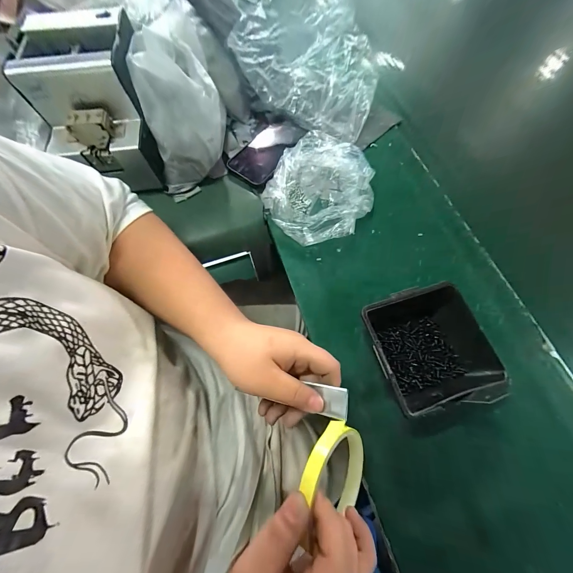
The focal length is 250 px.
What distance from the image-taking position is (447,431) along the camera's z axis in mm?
285

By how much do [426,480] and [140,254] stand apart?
0.389 m

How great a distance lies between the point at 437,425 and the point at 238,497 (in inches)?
9.39

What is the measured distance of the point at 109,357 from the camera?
0.208m

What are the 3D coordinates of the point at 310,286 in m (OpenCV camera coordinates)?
(0.034, 0.000, 0.357)

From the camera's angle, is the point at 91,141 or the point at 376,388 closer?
the point at 376,388

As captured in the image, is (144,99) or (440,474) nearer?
(440,474)

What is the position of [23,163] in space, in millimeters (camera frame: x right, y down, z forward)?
(-205, -96, 198)

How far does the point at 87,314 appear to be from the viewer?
198 mm

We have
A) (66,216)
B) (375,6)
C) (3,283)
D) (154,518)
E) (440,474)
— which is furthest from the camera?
(375,6)

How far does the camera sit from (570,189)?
0.465m

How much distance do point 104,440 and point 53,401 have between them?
1.88 inches

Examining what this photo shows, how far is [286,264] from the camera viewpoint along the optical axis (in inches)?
14.48

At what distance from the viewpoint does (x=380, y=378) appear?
305mm

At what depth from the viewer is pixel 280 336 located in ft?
0.782

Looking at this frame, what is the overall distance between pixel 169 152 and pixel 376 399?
1.411 feet

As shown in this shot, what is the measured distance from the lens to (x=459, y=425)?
0.941ft

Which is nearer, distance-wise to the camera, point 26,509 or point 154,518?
point 26,509

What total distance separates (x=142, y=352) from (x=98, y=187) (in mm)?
177

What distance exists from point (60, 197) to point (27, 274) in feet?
0.286

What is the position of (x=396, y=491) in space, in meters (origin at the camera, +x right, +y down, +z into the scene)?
(0.118, 0.219, 0.270)

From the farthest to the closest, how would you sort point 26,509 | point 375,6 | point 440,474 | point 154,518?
point 375,6
point 440,474
point 154,518
point 26,509

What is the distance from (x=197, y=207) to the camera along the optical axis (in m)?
0.407
